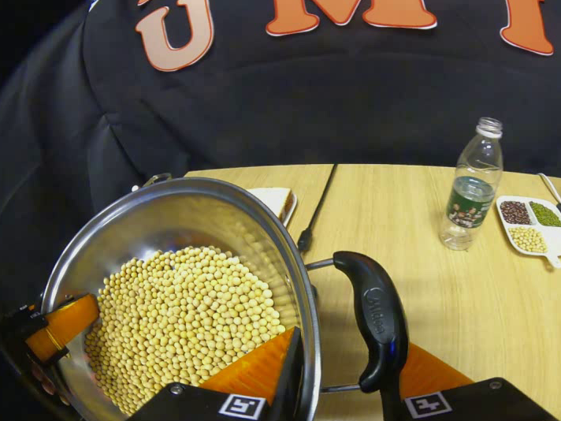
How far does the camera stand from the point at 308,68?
451mm

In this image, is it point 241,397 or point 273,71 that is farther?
point 273,71

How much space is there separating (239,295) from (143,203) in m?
0.127

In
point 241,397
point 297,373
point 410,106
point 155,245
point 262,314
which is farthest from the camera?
point 410,106

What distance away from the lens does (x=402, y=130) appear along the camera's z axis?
1.575 ft

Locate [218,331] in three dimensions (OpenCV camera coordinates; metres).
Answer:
(-0.049, 0.098, 0.169)

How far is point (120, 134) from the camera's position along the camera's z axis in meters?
0.626

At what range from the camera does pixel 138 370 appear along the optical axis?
0.153m

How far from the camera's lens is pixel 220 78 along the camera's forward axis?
49.8cm

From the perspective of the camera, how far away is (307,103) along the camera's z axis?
19.54 inches

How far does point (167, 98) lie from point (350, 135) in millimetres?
450

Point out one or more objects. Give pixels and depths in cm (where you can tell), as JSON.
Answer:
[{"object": "black side handle", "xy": [377, 320]}, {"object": "pot", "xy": [180, 305], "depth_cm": 19.0}, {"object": "counter", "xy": [503, 320]}]

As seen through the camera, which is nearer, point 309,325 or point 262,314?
point 309,325

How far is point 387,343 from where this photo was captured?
0.088 meters

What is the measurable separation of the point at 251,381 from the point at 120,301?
19.4 centimetres

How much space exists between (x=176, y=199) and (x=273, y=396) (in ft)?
0.612

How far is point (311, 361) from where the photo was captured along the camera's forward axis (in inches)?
3.47

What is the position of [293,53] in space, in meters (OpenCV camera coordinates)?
(0.008, -0.362, 0.436)
